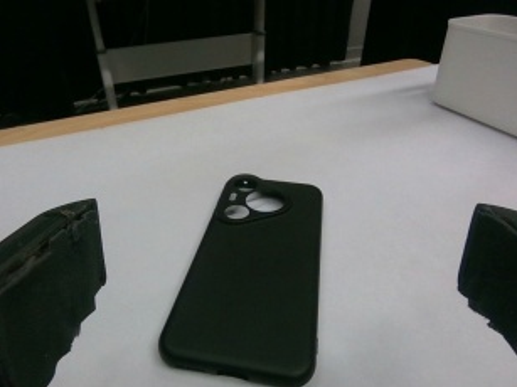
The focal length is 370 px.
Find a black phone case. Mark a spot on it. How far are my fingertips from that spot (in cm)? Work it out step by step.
Where the fingertips would meet: pixel (278, 226), depth ≈ 11.4 cm
Black phone case: pixel (238, 332), depth ≈ 18.3 cm
Forward = object depth − fingertip depth = 18.3 − 11.4 = 6.9 cm
Right of the fingertips ≈ -1.4 cm
Down from the fingertips ≈ 5.7 cm
Straight-line distance = √(forward² + right² + down²) = √(6.9² + (-1.4)² + 5.7²) = 9.1 cm
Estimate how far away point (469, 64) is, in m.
0.399
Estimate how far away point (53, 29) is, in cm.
139.4
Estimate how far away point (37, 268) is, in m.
0.065
